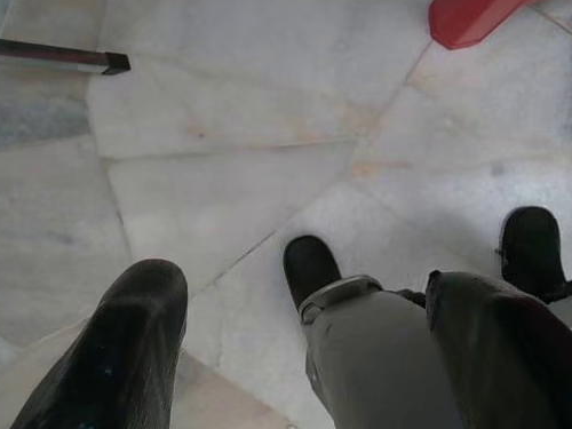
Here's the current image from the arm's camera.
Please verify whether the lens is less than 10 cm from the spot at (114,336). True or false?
True
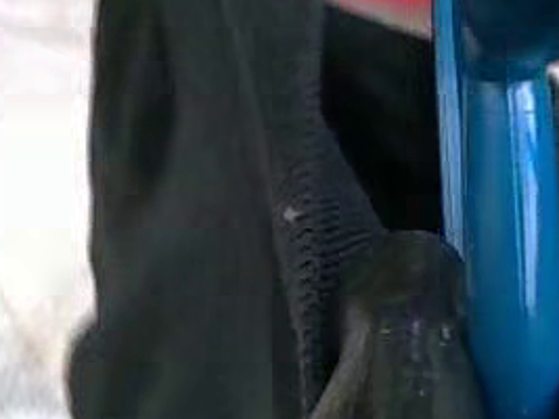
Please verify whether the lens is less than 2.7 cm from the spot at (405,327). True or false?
False
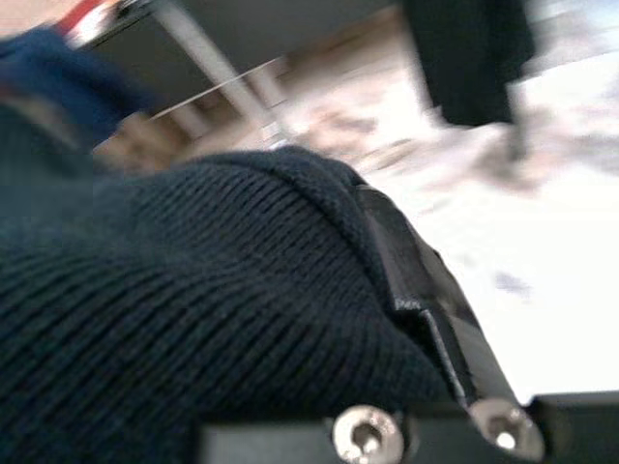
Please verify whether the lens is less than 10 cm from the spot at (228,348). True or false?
True
